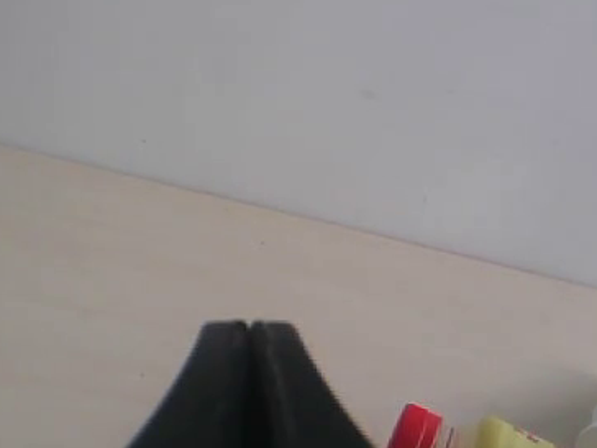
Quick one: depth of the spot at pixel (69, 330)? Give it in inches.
19.0 inches
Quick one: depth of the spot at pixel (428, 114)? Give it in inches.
27.1 inches
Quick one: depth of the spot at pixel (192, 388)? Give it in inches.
3.7 inches
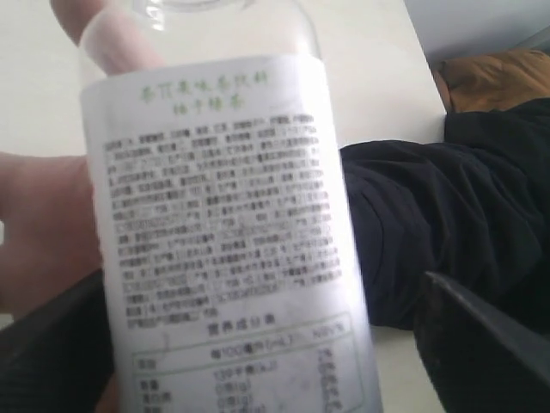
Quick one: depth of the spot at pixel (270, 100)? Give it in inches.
3.3 inches
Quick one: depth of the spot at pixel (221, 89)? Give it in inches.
3.2 inches
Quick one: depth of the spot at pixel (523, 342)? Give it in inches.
3.2 inches
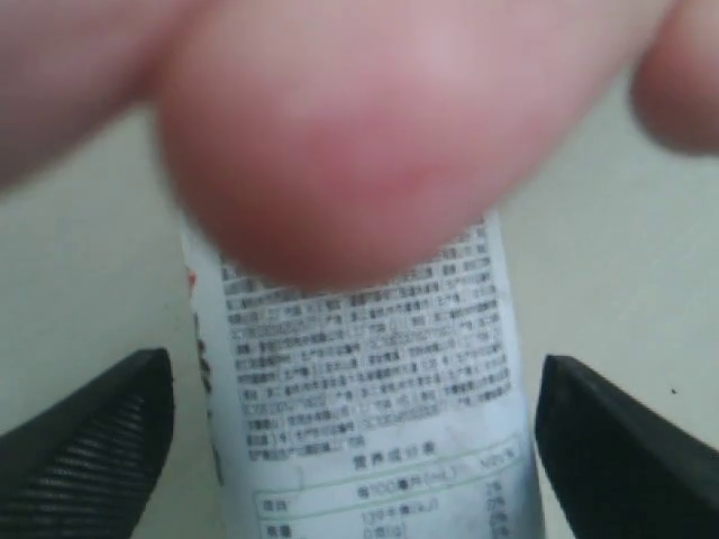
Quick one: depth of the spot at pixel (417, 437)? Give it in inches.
3.6 inches
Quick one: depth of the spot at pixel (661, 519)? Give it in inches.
3.0 inches
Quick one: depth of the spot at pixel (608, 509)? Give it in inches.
3.6 inches
